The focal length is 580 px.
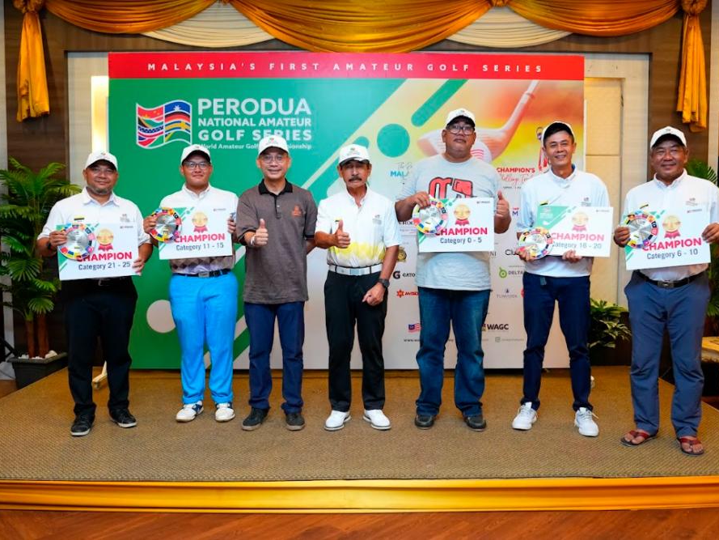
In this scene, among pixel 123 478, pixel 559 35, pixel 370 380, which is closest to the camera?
pixel 123 478

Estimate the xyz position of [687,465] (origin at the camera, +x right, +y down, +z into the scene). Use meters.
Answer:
(1.64, 0.98, 2.87)

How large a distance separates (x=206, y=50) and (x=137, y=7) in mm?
662

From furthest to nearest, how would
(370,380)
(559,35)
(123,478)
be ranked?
(559,35) > (370,380) > (123,478)

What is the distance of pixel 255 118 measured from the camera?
4.69 m

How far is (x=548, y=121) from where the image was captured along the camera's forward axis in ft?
15.3

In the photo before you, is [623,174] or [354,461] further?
[623,174]

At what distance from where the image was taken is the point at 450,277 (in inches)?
129

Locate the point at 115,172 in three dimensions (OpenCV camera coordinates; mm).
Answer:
(-1423, -571, 3437)

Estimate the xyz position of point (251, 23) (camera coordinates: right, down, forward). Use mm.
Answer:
(-920, -2106, 5015)

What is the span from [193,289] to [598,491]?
2.46 meters

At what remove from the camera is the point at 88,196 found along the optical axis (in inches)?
134

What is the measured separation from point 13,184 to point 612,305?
499cm

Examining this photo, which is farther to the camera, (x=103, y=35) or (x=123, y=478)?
(x=103, y=35)

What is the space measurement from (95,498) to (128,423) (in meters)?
0.77

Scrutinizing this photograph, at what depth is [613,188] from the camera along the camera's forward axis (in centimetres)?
522

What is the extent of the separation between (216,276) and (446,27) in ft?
9.76

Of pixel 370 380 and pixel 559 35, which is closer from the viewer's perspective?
pixel 370 380

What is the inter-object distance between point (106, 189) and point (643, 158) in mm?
4416

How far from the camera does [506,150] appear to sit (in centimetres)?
470

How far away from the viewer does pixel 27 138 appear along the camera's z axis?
5.14 m

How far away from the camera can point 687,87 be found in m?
4.91

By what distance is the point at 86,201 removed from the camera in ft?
11.1
